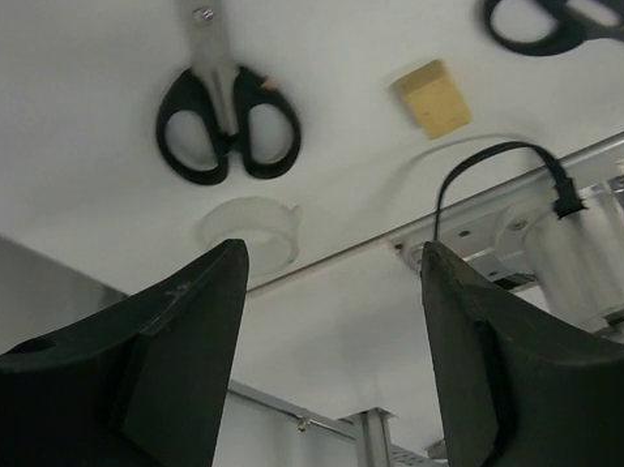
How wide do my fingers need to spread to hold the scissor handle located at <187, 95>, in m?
0.030 m.

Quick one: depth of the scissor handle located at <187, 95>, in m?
0.211 m.

